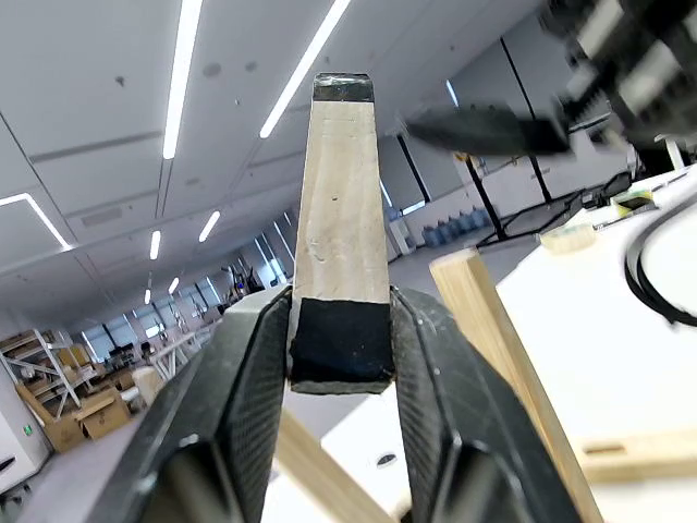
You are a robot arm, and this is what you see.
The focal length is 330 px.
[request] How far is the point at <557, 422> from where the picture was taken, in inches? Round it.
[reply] About 9 inches.
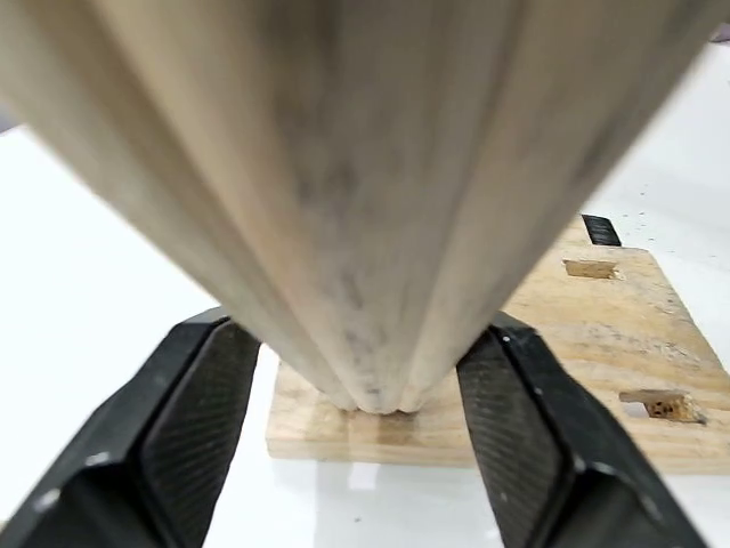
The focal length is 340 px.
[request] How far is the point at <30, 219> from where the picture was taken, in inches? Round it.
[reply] About 10 inches.
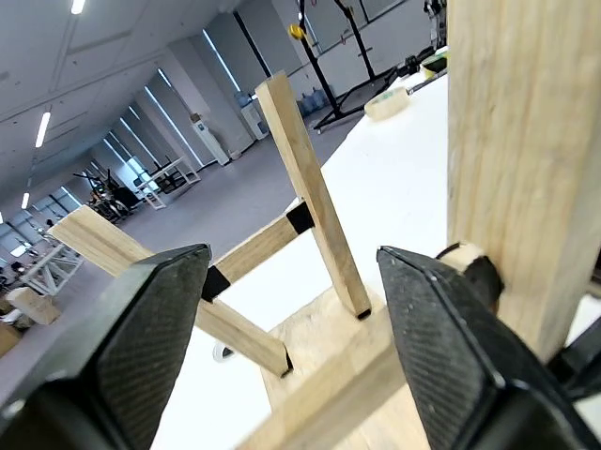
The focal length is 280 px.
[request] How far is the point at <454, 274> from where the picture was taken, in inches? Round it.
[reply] About 3 inches.
